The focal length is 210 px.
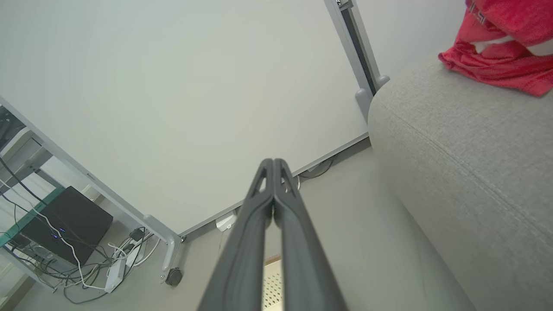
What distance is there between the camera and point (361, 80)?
651 millimetres

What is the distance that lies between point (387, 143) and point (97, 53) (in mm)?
745

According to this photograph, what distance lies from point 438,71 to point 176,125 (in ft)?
2.199

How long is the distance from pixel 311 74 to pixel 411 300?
597mm

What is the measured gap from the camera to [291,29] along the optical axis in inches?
22.35

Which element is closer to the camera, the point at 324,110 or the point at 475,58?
the point at 475,58

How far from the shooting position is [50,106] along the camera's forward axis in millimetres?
620

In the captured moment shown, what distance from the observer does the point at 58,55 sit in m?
0.552

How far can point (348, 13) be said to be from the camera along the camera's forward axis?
559 millimetres

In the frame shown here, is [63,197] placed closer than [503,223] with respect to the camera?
No

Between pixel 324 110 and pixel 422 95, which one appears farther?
pixel 324 110

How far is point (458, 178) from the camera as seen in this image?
8.49 inches

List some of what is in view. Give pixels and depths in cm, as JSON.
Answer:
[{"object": "clothing", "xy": [501, 56], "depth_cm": 21.7}, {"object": "seat", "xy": [466, 160], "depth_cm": 21.2}]

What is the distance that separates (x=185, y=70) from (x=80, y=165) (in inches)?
20.85

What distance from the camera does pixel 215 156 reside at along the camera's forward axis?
747 mm

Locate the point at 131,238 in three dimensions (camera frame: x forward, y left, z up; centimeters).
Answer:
(126.3, 85.8, -49.2)

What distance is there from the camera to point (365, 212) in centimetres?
61.4

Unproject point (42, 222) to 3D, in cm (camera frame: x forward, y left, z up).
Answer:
(118.0, 134.9, -38.1)
